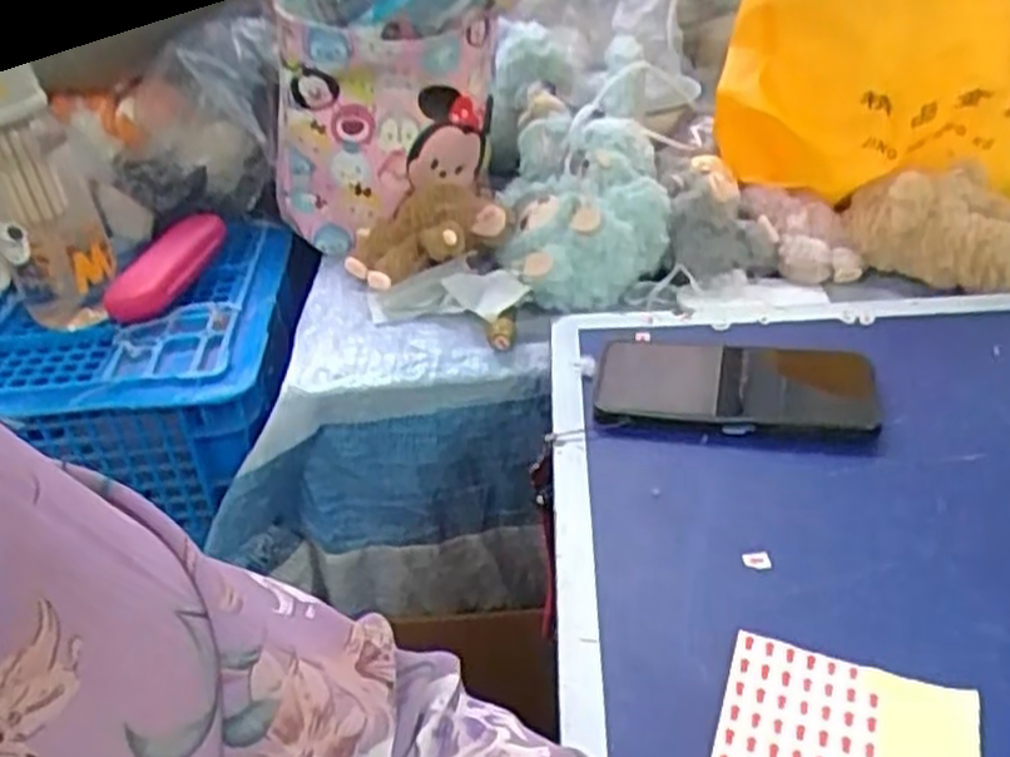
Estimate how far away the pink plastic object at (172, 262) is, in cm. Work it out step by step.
Opposite edges: (113, 319), (220, 217)
Physical size: about 12.1 cm
Size in pixels = sqrt((220 - 113)^2 + (319 - 217)^2) = 148 px
Focal length: about 930 px
Distance = focal length * physical size / size in pixels = 930 * 12.1 / 148 = 76.0 cm
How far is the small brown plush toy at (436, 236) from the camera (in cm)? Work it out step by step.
Opposite edges: (345, 267), (495, 200)
Physical size: about 13.4 cm
Size in pixels = sqrt((495 - 345)^2 + (267 - 200)^2) = 164 px
Distance = focal length * physical size / size in pixels = 930 * 13.4 / 164 = 76.0 cm
